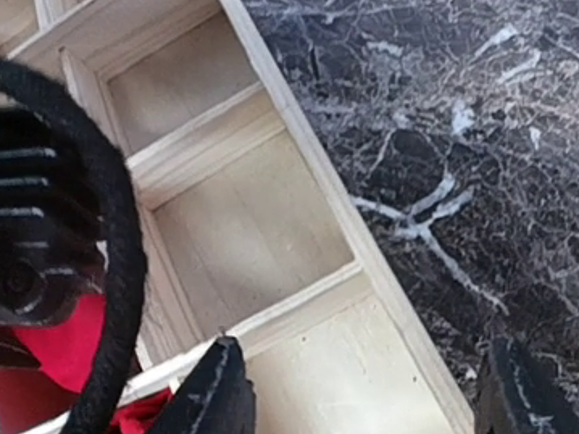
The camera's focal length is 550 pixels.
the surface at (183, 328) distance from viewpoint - 8 inches
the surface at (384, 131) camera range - 9 inches
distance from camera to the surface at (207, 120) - 8 inches
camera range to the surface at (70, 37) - 9 inches
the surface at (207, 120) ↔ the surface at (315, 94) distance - 2 inches
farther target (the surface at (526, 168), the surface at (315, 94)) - the surface at (315, 94)
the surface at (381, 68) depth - 9 inches
